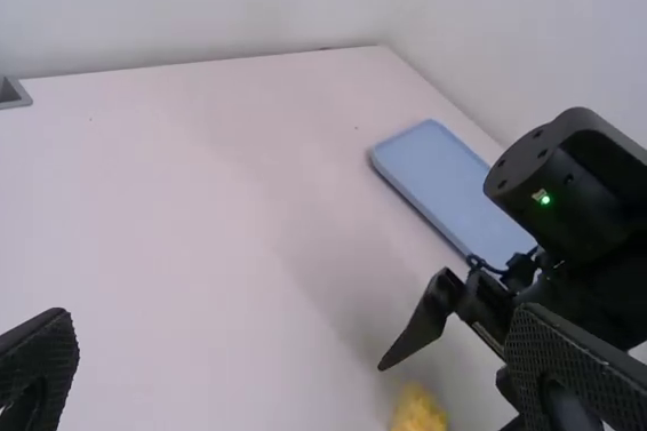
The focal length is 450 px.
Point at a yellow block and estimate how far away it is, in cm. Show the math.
Position in the image: (418, 414)
Endpoints: (393, 410), (444, 410)
Span in pixels = 444 − 393 = 51 px
Physical span ≈ 3.8 cm
Depth = focal length × physical span ÷ span in pixels = 450 × 3.8 ÷ 51 = 33.5 cm
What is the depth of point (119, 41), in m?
0.452
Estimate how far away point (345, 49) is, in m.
0.830
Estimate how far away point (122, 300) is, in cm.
28.7
